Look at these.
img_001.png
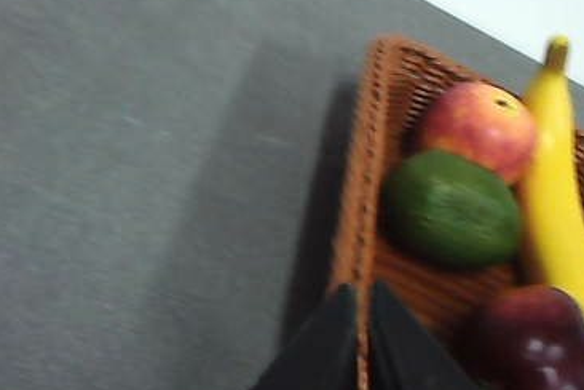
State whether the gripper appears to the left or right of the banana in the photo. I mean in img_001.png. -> Left.
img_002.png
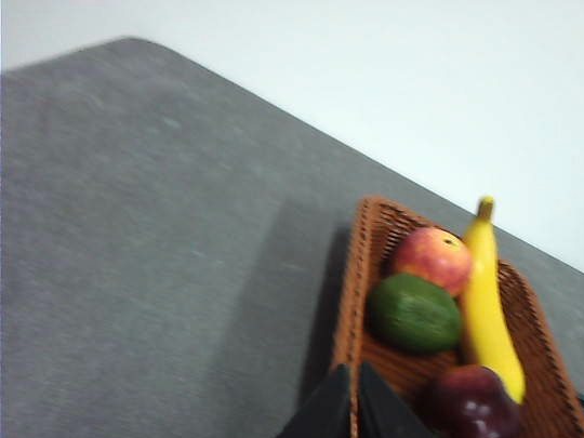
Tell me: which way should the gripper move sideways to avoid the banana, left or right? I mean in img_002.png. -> Left.
